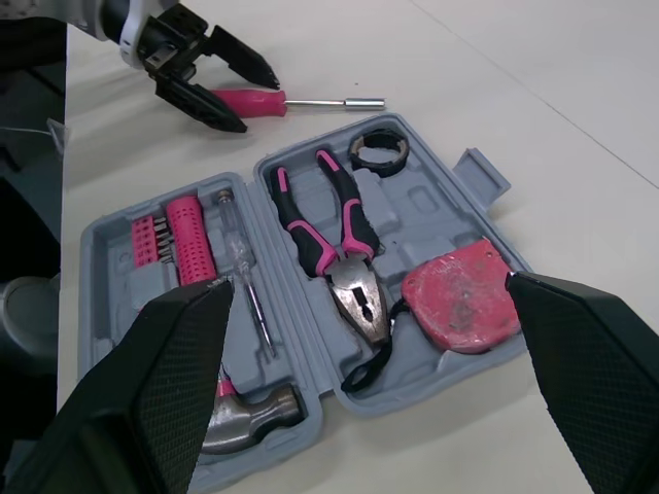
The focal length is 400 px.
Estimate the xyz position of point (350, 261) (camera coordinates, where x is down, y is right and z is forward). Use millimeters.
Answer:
(7, 12, 238)

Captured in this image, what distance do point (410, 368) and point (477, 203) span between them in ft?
0.360

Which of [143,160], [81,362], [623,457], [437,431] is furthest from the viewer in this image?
[143,160]

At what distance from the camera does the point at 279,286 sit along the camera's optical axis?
237mm

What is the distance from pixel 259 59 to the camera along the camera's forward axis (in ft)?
1.220

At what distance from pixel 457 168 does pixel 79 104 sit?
40.2 cm

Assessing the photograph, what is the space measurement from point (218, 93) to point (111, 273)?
185 millimetres

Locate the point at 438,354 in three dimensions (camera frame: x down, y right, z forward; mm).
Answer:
(54, 55, 207)

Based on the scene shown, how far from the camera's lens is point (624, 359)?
0.061m

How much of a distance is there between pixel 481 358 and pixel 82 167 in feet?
1.187

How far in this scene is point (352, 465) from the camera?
189 mm

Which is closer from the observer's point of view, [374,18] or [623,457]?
[623,457]

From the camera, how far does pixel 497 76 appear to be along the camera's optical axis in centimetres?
34.9

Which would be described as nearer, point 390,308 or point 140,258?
point 390,308

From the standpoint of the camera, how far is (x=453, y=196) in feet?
0.845

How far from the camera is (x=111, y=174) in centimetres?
34.9

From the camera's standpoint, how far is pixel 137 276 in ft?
0.834

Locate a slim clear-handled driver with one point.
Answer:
(245, 270)
